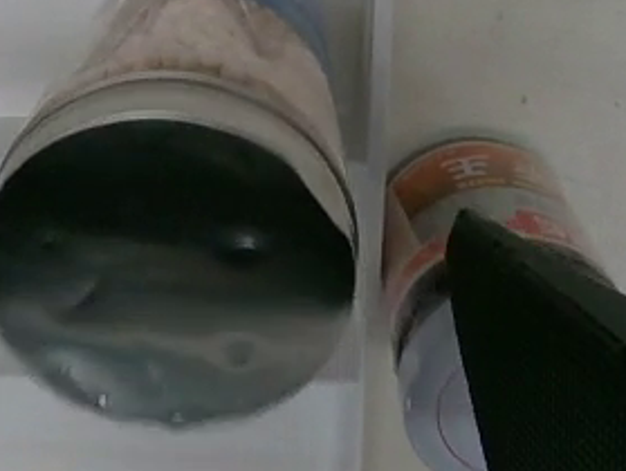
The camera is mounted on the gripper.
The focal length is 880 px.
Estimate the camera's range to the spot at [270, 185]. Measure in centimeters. 12.3 centimeters.
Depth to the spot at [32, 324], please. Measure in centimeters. The depth is 13.3 centimeters.
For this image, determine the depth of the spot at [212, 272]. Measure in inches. About 5.1 inches.
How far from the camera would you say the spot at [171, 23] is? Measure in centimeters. The camera is 14.6 centimeters from the spot at [171, 23].
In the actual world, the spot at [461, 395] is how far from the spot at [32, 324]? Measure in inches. ~4.7 inches
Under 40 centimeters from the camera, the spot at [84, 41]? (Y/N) Y
